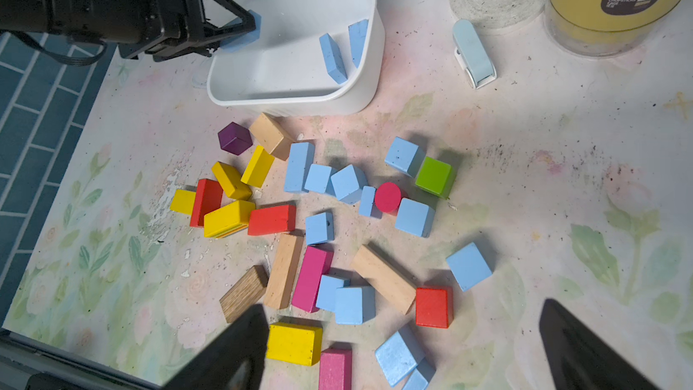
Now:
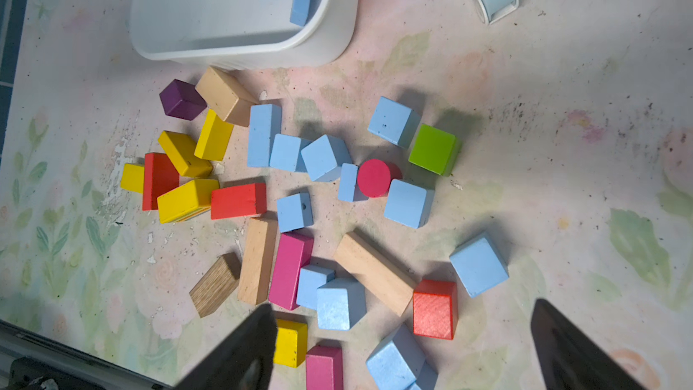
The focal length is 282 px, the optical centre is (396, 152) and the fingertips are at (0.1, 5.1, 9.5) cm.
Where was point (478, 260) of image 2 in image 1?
[468, 260]
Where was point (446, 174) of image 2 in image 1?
[444, 197]
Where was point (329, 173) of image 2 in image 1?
[352, 193]
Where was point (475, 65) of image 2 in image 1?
[466, 117]
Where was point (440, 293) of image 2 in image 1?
[438, 289]
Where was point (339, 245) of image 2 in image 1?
[355, 255]
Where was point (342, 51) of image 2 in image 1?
[366, 105]
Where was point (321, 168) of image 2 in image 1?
[346, 190]
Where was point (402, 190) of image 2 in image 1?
[410, 206]
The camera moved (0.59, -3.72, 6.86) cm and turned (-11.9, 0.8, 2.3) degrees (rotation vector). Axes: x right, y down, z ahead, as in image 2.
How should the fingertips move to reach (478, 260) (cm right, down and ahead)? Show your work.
Same point in image 1: (468, 260)
Lens distortion: small
Corrected for the turn = (468, 260) rotated by (11.9, -0.8, -2.3) degrees = (463, 194)
Parallax in y = 194 - 260 = -66 px
Pixels from centre = 194 - 152 = 42 px
Depth = (focal length * move down - pixels from centre * move ahead) / parallax = (282 * (-3.72) - 42 * 6.86) / (-66) = (-1049.04 - 288.12) / (-66) = -1337.16 / (-66) = 20.3 cm
Right of the camera ~ 5.9 cm
Down from the camera ~ 7.2 cm
From the fingertips = (right, down, depth) - fingertips = (5.9, 7.2, 20.3) - (0.1, 5.1, 9.5) = (5.8, 2.1, 10.8) cm
Between the fingers? no
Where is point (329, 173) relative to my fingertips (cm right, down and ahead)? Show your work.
Same point in image 1: (352, 193)
Lens distortion: small
Corrected for the turn = (352, 193) rotated by (11.9, -0.8, -2.3) degrees = (349, 136)
Parallax in y = 136 - 173 = -37 px
Pixels from centre = 136 - 152 = -16 px
Depth = (focal length * move down - pixels from centre * move ahead) / parallax = (282 * (-3.72) - (-16) * 6.86) / (-37) = (-1049.04 - (-109.76)) / (-37) = -939.28 / (-37) = 25.4 cm
Right of the camera = (x - centre x) * depth / focal length = (329 - 396) * 25.4 / 282 = -6.0 cm
Down from the camera = (y - centre y) * depth / focal length = (173 - 152) * 25.4 / 282 = 1.9 cm
From the fingertips = (right, down, depth) - fingertips = (-6.0, 1.9, 25.4) - (0.1, 5.1, 9.5) = (-6.1, -3.2, 15.9) cm
Between the fingers? no
